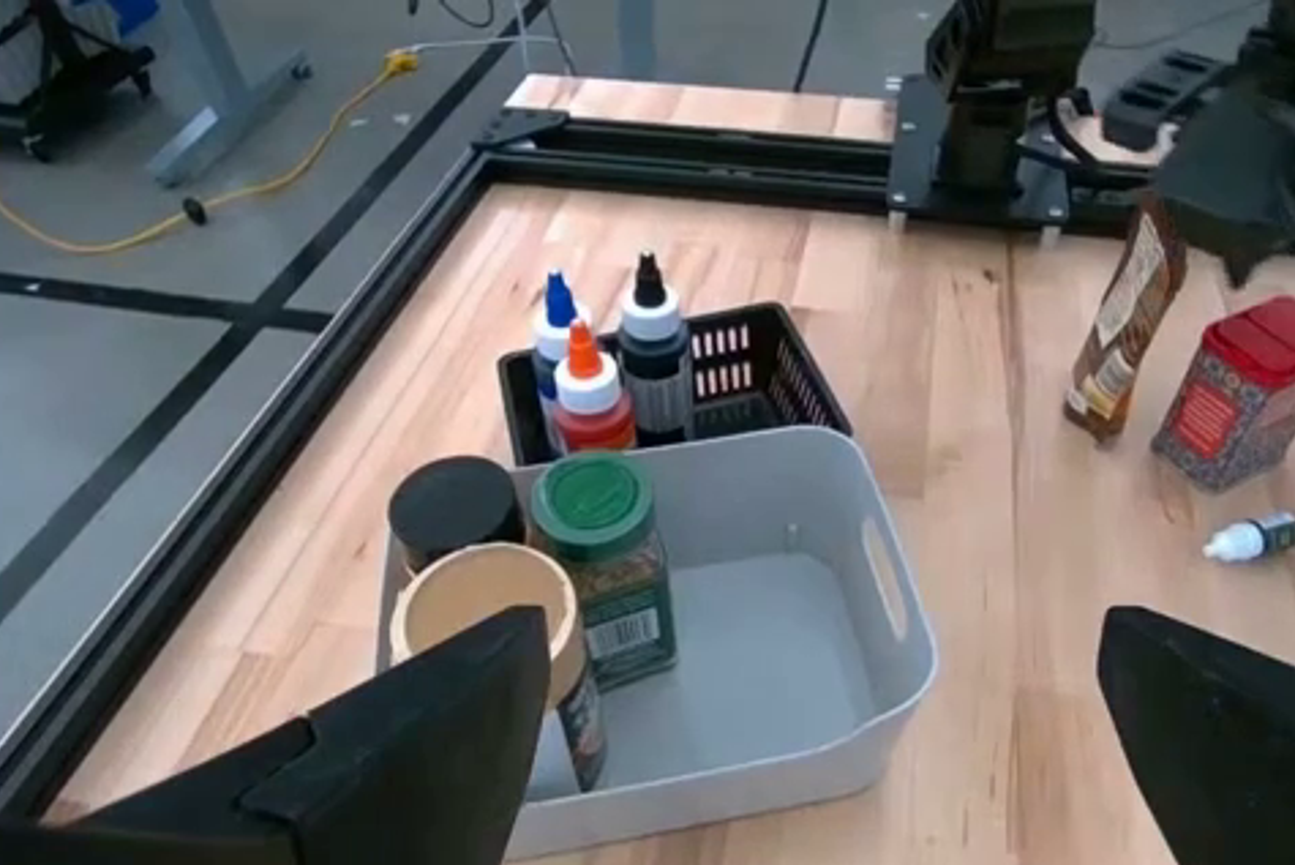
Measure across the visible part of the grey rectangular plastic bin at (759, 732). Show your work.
True size ≈ 15.1 cm
Opposite edges: (664, 450), (736, 816)
Size in the image = √((736 - 664)² + (816 - 450)²) = 373 px
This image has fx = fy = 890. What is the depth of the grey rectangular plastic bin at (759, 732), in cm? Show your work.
Distance = focal length × true size / size in the image = 890 × 15.1 / 373 = 36.0 cm
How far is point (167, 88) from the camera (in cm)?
260.5
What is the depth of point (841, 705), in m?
0.380
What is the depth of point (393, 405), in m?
0.508
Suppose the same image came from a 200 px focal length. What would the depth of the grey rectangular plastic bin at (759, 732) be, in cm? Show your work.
Distance = focal length × true size / size in the image = 200 × 15.1 / 373 = 8.1 cm
